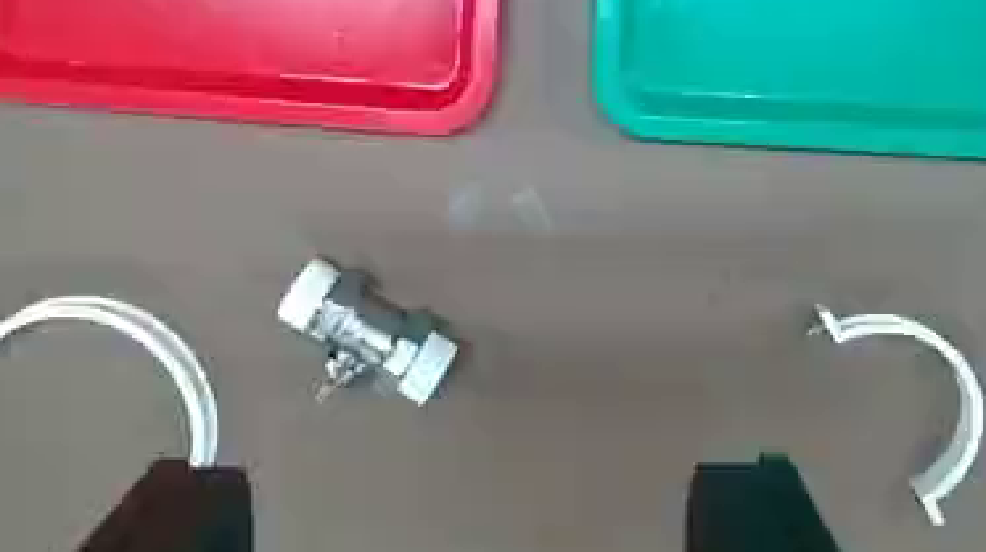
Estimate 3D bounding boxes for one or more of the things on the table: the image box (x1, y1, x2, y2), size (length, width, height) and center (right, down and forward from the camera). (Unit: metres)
1. metal valve fitting: [278, 259, 457, 404]; [0.099, 0.071, 0.044]; [-0.076, 0.038, 0.613] m
2. white curved plastic clip: [817, 309, 986, 526]; [0.146, 0.064, 0.018]; [0.252, 0.069, 0.605] m

